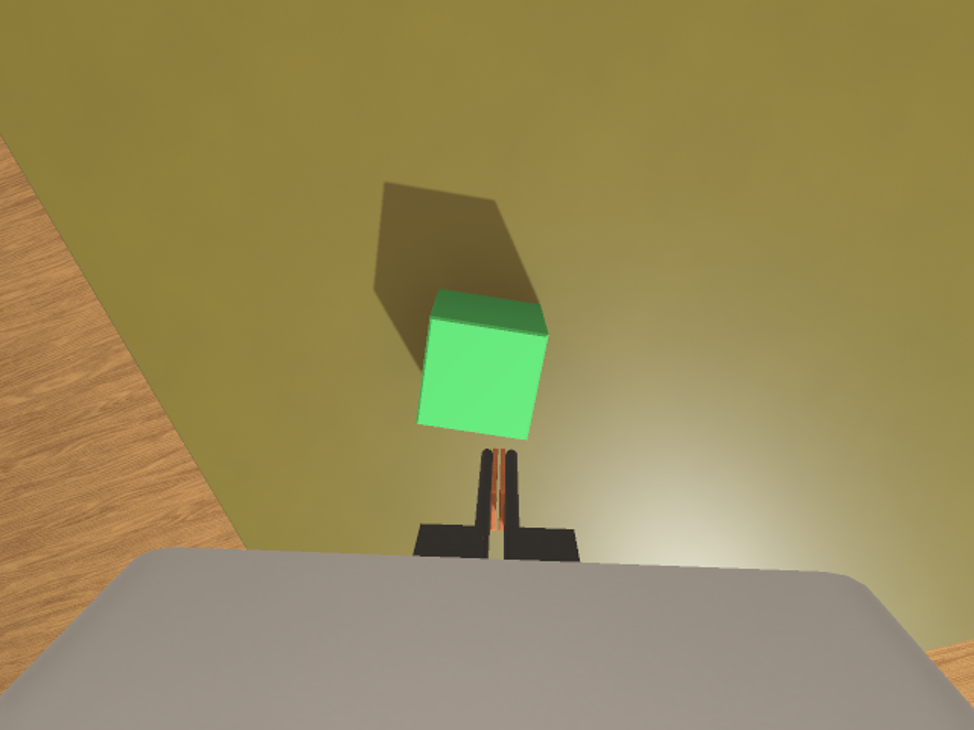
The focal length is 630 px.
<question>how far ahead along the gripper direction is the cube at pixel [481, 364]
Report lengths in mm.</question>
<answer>103 millimetres</answer>
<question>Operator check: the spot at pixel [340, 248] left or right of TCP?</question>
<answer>left</answer>
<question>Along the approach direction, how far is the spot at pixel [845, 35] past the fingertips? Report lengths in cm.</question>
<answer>14.8 centimetres</answer>
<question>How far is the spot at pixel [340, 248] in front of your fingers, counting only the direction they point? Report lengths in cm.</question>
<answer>14.9 centimetres</answer>
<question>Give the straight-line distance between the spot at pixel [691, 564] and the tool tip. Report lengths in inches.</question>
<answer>9.6 inches</answer>
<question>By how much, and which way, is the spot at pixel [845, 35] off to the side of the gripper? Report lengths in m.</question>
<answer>right: 0.145 metres</answer>
